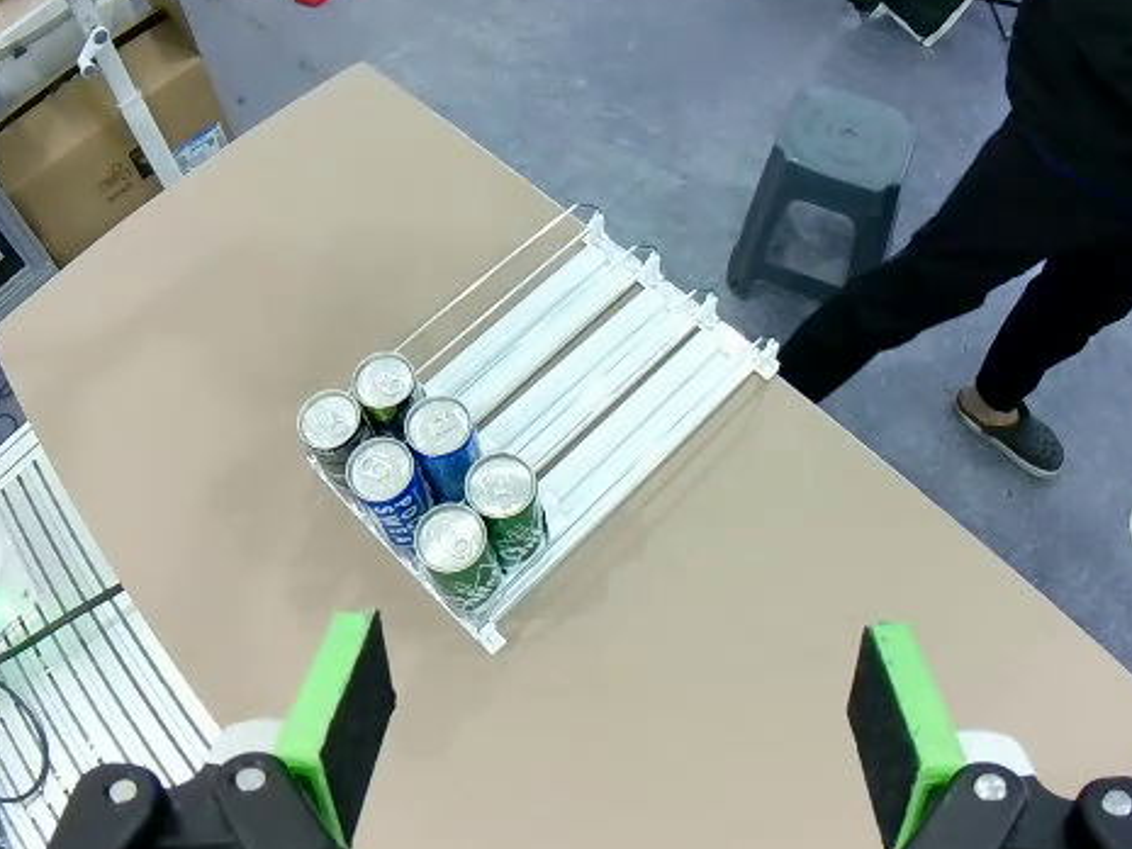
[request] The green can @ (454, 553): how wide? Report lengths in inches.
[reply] Around 1.8 in
